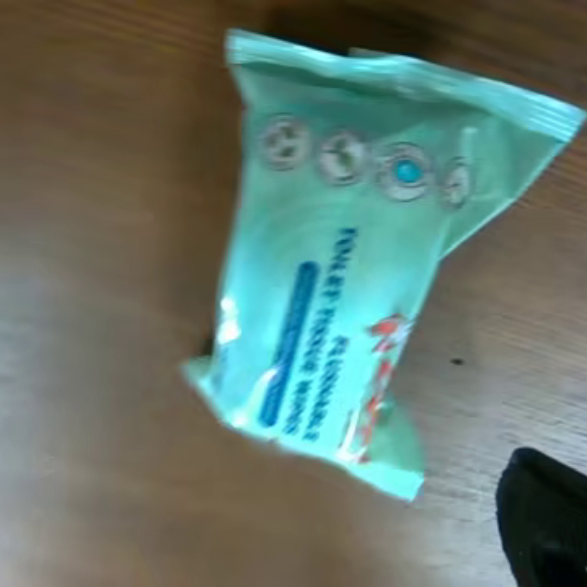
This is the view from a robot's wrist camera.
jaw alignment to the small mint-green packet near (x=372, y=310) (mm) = right: 33, up: 10
